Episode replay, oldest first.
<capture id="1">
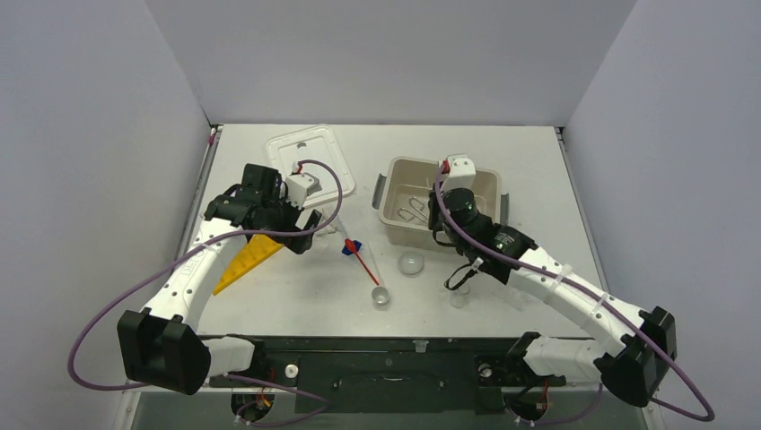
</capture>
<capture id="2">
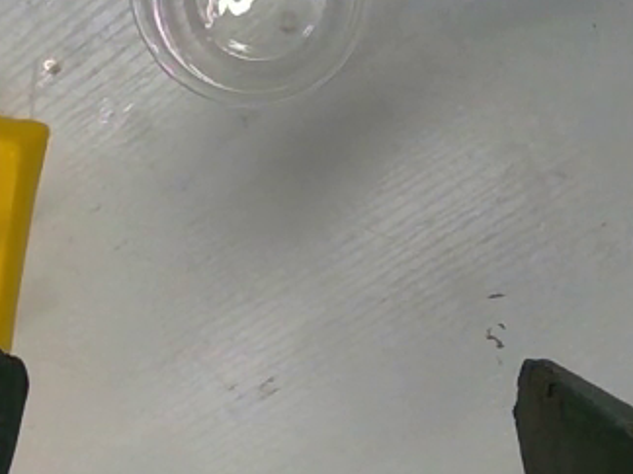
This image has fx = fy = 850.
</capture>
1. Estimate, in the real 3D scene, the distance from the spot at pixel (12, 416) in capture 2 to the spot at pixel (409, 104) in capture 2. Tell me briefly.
~175 millimeters
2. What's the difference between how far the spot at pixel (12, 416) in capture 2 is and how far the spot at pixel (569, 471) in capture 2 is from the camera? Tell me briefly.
Close to 26 millimeters.
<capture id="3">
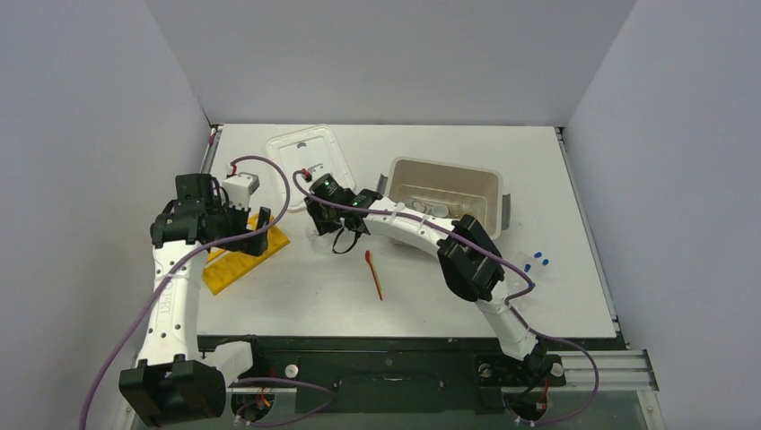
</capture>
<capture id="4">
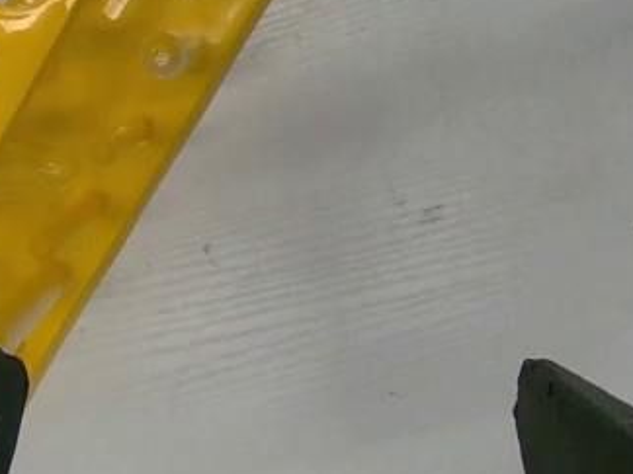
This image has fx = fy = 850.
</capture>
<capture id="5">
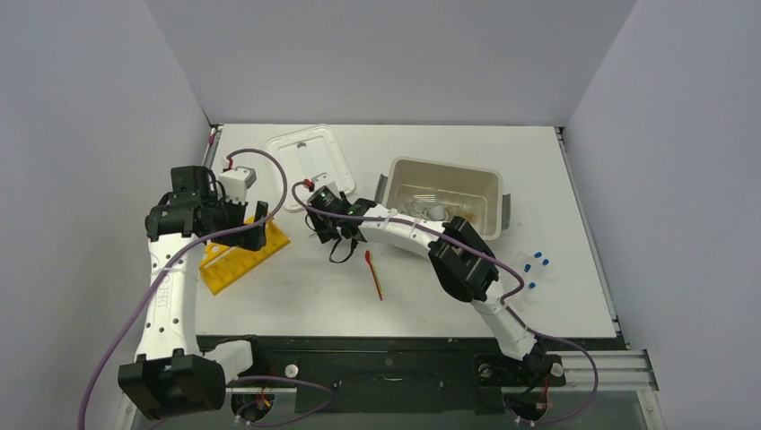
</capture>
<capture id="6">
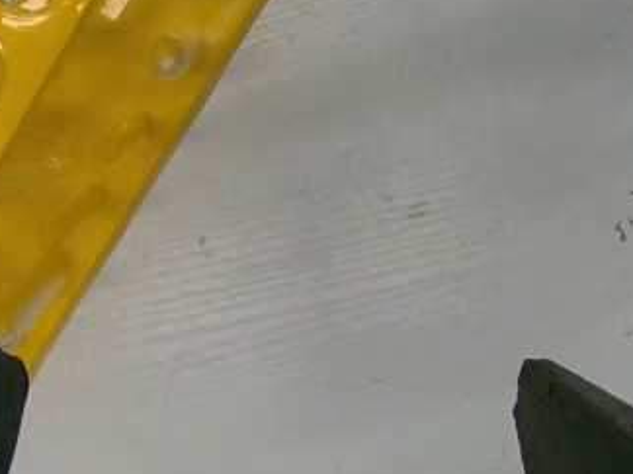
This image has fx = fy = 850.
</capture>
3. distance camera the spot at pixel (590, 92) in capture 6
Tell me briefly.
Estimated at 331 millimeters.
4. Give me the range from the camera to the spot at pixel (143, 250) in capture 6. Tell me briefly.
Estimated at 337 millimeters.
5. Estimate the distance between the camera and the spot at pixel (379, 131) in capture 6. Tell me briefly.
Its depth is about 330 millimeters.
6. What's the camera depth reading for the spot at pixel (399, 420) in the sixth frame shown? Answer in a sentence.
The camera is 360 millimeters from the spot at pixel (399, 420) in the sixth frame shown.
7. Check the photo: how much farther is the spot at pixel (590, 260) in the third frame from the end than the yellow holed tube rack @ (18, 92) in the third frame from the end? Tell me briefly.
110 millimeters farther.
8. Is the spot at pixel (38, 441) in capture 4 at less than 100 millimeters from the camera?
No
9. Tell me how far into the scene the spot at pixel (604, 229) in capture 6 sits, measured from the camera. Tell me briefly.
Maybe 344 millimeters.
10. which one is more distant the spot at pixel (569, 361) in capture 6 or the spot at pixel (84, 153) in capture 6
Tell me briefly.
The spot at pixel (569, 361) in capture 6 sits farther back.
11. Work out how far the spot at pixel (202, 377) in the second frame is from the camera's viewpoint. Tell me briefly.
Roughly 303 millimeters.
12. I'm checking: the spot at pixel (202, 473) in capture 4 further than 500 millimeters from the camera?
No
